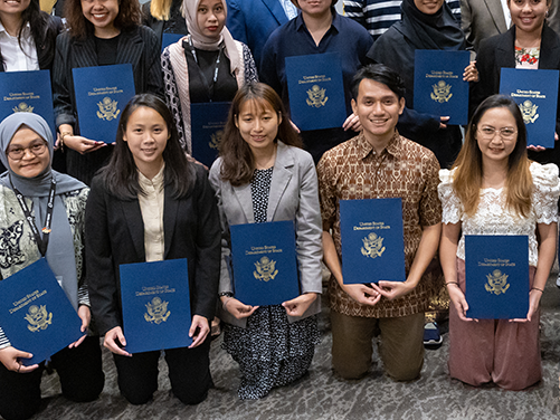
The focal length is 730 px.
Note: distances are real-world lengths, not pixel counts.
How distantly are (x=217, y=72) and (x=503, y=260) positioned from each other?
4.79 ft

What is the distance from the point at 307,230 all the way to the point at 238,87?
749 millimetres

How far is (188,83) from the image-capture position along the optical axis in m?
3.23

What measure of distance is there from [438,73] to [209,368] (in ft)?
5.21

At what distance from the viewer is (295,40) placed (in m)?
3.30

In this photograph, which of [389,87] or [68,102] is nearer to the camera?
[389,87]

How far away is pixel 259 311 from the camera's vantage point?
305 centimetres

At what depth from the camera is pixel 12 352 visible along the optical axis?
9.21 ft

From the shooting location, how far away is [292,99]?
10.5ft

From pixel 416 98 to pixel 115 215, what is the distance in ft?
4.42

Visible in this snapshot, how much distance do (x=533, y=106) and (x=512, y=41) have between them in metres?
0.34

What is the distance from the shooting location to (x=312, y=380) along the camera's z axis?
3.16 m

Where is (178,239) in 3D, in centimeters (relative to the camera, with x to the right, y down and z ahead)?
(-37, 10, 285)

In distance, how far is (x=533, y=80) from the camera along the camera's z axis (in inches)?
116

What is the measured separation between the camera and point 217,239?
9.56 feet

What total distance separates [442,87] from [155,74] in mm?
1264

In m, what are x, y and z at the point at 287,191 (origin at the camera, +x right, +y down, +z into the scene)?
(0.04, -0.08, 2.92)

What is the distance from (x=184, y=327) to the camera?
2877mm

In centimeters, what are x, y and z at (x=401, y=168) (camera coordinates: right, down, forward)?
(50, -17, 292)
